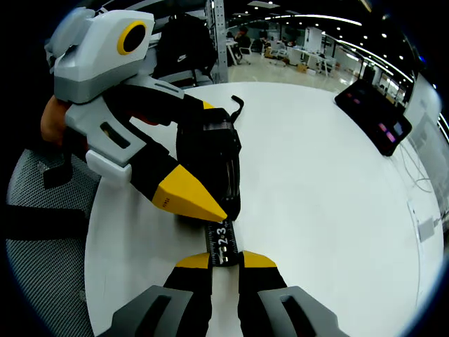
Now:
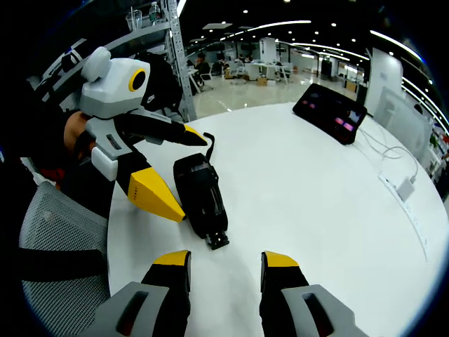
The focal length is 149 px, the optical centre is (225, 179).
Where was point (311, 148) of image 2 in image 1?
[351, 146]
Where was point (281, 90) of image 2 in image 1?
[320, 82]
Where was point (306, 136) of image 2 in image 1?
[347, 131]
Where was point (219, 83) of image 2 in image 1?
[258, 60]
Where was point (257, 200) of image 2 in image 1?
[281, 190]
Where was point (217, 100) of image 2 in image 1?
[252, 76]
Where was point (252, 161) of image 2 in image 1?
[283, 139]
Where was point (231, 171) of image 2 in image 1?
[256, 145]
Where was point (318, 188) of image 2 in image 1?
[352, 196]
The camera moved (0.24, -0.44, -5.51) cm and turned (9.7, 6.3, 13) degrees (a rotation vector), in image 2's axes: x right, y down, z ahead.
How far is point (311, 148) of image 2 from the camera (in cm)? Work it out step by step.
Match in image 1: (351, 146)
Lens distortion: too large to triangulate
Estimated depth ≈ 29.8 cm
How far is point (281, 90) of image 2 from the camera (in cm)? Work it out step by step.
Match in image 1: (320, 82)
Lens distortion: too large to triangulate
Estimated depth ≈ 282.8 cm
